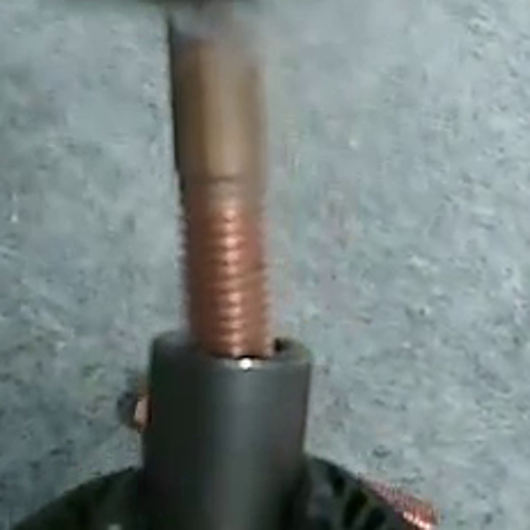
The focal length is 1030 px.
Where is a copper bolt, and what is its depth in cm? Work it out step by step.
Pixel: (214, 67)
Edge pixels: (211, 3), (233, 356)
Span in the image = sqrt((233 - 211)^2 + (356 - 3)^2) = 354 px
True span ≈ 3.8 cm
Distance = focal length * true span / span in the image = 1030 * 3.8 / 354 = 11.1 cm
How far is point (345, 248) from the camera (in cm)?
29.4
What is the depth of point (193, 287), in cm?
11.4
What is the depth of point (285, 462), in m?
0.12
